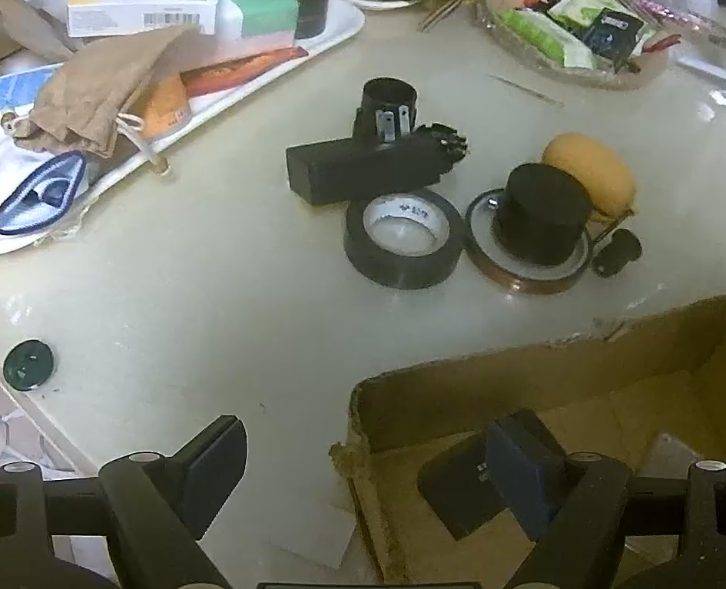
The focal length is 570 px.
Query: Does the small black block seen at (461,497) appear deeper in the image than the small black plug seen at (618,251)? True or false?
Result: false
Query: How far is pixel (473,459) from where the picture was taken? Round it.
Result: 25 cm
Query: What depth would a depth sensor at the camera report for the yellow pouch seen at (595,174)? Round it.
Result: 35 cm
Query: How far is the worktop seen at (188,278) from me, looking through this camera? Round it.
Result: 32 cm
Query: Tell me the distance between the camera and the long black bar seen at (361,167). Round it.
Result: 33 cm
